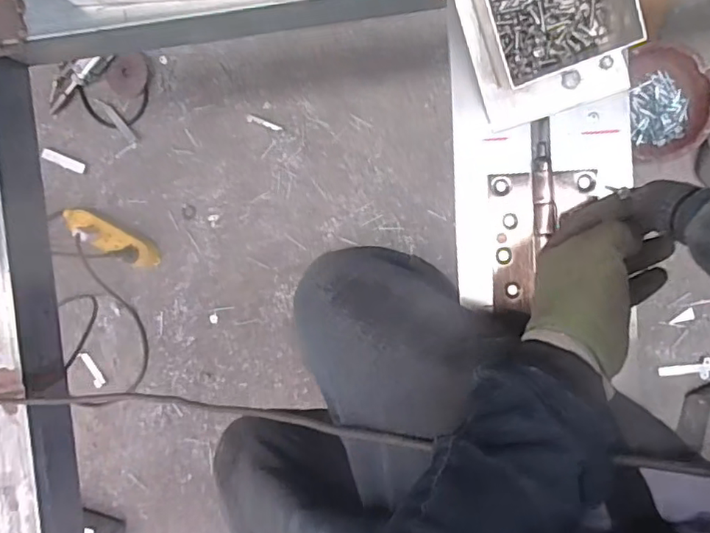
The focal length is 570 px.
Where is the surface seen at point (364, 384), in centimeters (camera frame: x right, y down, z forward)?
(0.8, 9.2, 45.2)

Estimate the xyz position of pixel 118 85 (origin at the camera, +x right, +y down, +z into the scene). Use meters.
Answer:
(-0.500, -0.386, 1.229)

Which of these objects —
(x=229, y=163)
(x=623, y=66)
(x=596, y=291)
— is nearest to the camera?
(x=596, y=291)

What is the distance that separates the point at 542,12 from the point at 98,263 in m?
1.048

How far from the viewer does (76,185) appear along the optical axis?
126.2 centimetres

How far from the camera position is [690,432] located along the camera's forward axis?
1.060 meters

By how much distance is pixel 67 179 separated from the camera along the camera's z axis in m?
1.262

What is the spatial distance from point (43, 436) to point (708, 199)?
0.786 m

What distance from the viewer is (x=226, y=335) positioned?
121.6 cm

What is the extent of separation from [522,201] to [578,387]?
19.8 cm

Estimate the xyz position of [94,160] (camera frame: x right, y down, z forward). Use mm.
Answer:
(-559, -230, 1260)

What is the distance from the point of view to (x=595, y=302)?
36.3 centimetres

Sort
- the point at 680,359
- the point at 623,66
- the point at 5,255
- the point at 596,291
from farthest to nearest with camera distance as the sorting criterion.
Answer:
the point at 680,359 > the point at 5,255 > the point at 623,66 > the point at 596,291

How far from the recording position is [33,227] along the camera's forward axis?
76.9 cm

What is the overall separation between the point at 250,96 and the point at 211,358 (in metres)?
0.550

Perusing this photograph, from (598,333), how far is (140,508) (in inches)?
47.52

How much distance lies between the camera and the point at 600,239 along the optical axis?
0.388 meters

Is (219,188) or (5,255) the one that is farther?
(219,188)

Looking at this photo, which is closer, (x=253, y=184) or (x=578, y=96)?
(x=578, y=96)

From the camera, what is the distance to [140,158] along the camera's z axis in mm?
1230

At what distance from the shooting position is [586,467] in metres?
0.334

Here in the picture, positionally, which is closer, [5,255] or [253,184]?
[5,255]

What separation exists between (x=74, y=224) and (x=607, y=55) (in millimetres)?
1067
